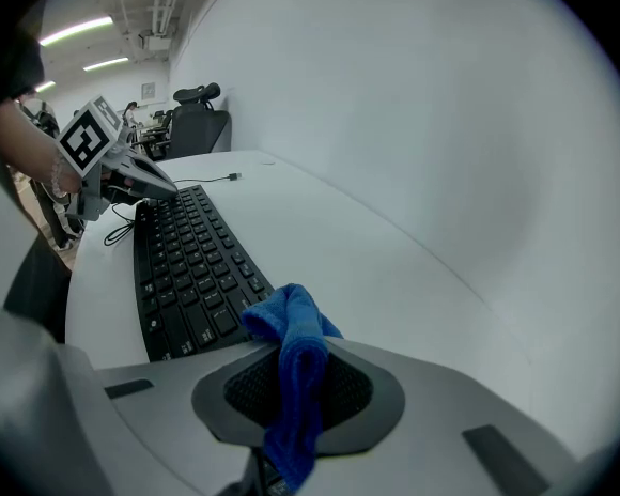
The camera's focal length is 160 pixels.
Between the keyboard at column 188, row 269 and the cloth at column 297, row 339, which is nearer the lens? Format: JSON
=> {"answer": "cloth"}
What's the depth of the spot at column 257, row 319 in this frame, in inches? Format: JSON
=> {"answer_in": 3.8}
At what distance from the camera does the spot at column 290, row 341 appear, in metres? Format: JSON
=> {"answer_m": 0.076}
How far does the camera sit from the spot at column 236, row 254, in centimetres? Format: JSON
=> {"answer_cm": 17.1}
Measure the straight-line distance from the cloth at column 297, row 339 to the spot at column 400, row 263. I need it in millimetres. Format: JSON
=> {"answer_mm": 264}
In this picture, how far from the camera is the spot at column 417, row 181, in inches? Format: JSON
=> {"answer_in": 12.0}
